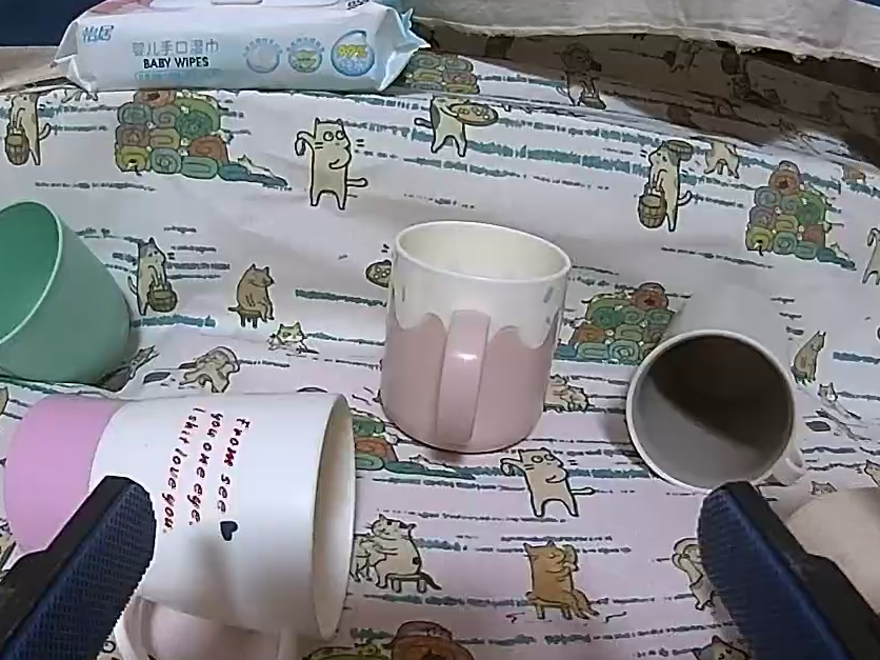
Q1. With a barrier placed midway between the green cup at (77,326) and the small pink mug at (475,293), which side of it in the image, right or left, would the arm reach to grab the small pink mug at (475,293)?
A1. Right.

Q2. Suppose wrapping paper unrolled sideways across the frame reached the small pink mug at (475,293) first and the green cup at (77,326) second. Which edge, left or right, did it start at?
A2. Right.

